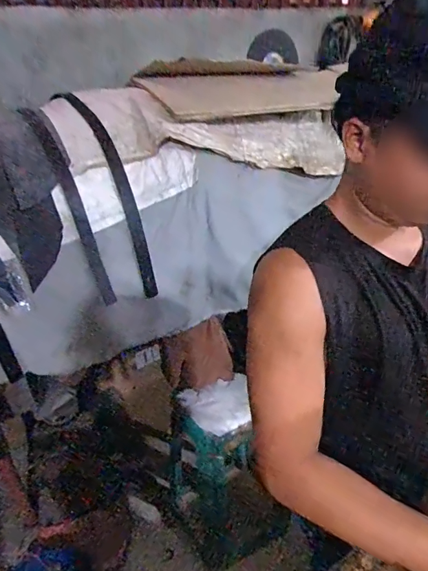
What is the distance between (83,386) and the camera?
109.2cm

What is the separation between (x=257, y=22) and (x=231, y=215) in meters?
1.173

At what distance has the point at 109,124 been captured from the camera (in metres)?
0.970

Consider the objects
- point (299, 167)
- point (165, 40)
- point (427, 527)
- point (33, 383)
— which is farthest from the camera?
point (165, 40)

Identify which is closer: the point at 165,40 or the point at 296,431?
the point at 296,431

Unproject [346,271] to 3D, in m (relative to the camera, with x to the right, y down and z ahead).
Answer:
(0.184, -0.019, 0.589)

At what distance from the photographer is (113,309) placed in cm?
101.2

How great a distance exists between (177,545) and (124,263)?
42.76 inches

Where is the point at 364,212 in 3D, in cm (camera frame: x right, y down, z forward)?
(21.3, -10.4, 60.2)

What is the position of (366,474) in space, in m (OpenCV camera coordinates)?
(0.208, 0.258, 0.579)

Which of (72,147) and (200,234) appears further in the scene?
(200,234)

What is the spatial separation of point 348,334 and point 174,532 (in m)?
1.277

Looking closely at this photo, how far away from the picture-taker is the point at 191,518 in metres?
1.484

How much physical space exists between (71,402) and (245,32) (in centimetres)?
164.2

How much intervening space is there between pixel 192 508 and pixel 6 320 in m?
0.995

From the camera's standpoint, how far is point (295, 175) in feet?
4.058

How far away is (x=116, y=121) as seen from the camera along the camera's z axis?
0.981 metres

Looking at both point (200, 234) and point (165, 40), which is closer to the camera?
point (200, 234)

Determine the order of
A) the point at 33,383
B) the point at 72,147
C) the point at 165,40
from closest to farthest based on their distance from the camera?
the point at 72,147 < the point at 33,383 < the point at 165,40

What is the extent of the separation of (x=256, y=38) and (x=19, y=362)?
1.672 meters

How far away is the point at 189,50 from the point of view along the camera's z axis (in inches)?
68.62

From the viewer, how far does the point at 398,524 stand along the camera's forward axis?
566mm

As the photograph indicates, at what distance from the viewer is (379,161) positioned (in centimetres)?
49.2
